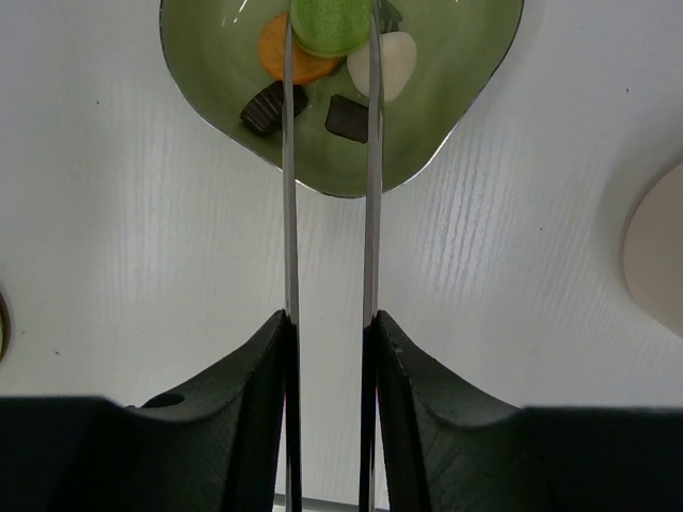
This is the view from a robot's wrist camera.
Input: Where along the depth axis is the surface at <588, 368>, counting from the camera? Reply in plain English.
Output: The camera sees the surface at <588, 368> at a depth of 0.270 meters.
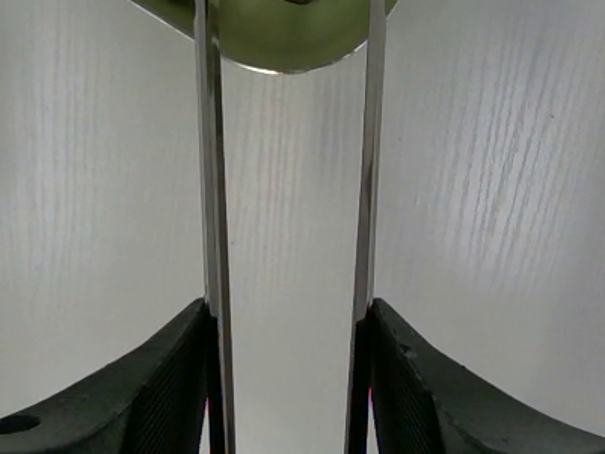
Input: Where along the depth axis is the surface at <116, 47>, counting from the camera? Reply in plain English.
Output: The camera sees the surface at <116, 47> at a depth of 0.262 meters.
